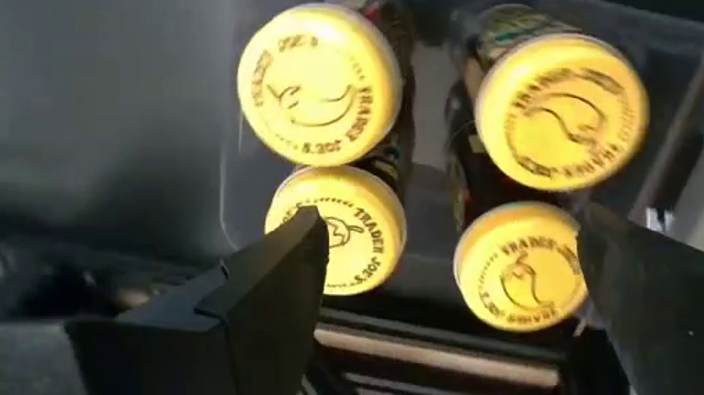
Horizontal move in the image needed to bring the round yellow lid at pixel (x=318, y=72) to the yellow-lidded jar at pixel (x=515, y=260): right.
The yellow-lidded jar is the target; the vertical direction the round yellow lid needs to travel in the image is down.
